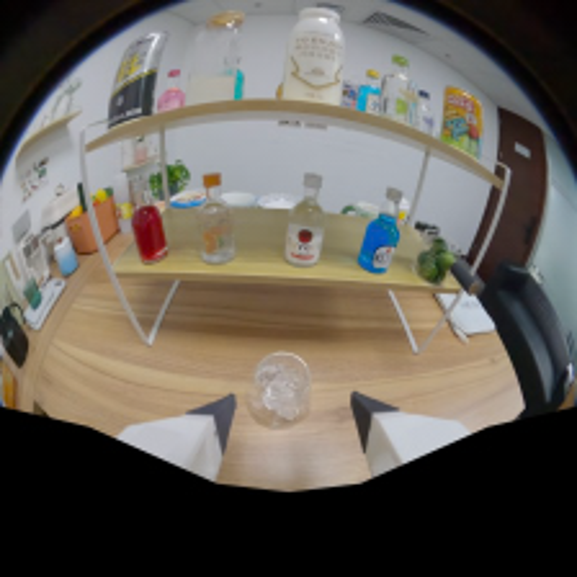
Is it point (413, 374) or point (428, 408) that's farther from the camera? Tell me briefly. Looks like point (413, 374).
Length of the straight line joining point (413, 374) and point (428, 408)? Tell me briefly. 7.0 cm
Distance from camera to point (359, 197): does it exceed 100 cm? yes
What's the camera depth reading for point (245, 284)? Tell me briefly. Somewhere near 46.5 cm.
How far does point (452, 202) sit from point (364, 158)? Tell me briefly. Around 120.8 cm, point to point.
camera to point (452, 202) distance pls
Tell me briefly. 190.1 cm, roughly.
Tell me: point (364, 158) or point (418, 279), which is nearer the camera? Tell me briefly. Point (418, 279), I think.
